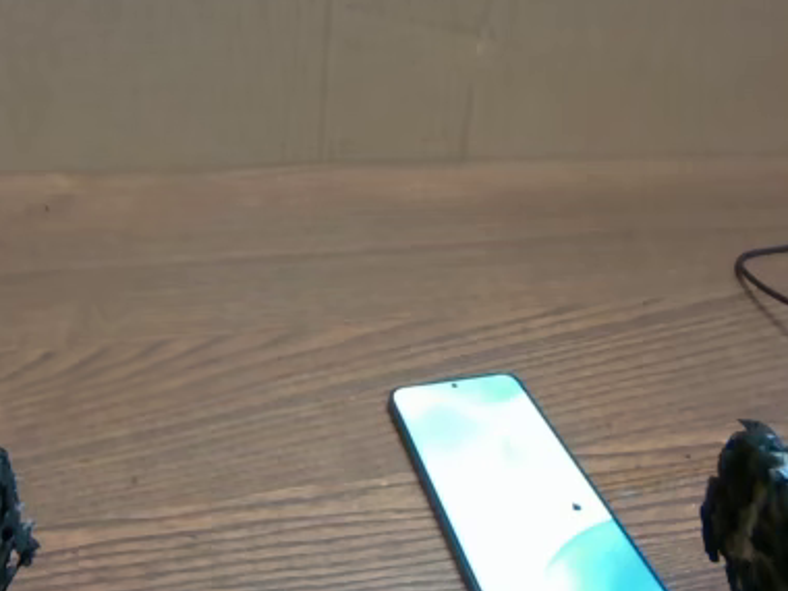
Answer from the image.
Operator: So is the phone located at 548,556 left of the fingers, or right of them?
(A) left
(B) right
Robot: B
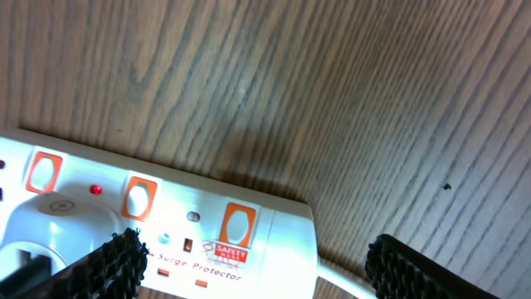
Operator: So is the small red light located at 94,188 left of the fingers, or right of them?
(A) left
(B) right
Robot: A
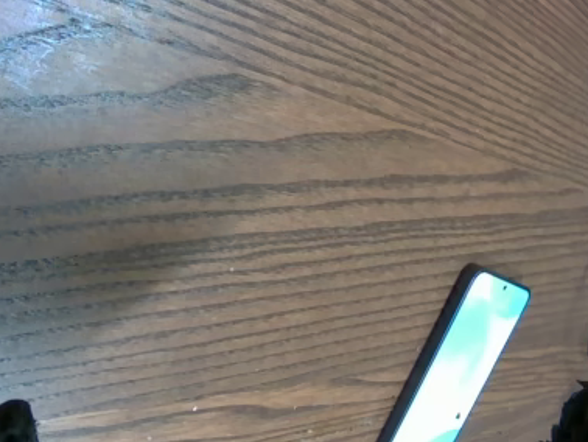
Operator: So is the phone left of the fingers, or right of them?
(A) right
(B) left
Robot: A
